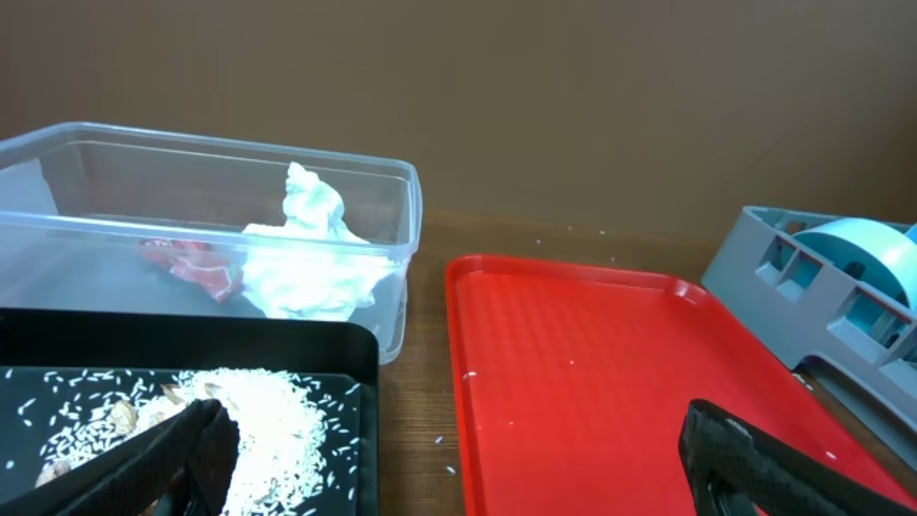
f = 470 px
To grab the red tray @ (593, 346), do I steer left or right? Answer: right
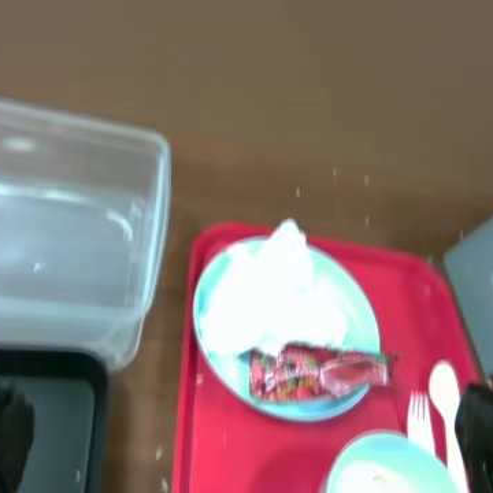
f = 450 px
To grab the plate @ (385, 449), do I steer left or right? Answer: right
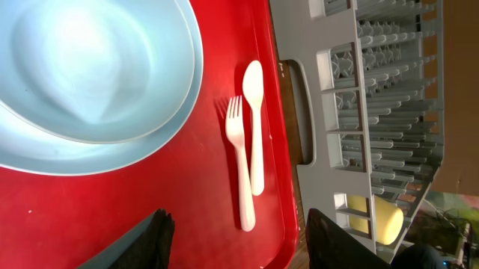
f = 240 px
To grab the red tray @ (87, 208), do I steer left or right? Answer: left
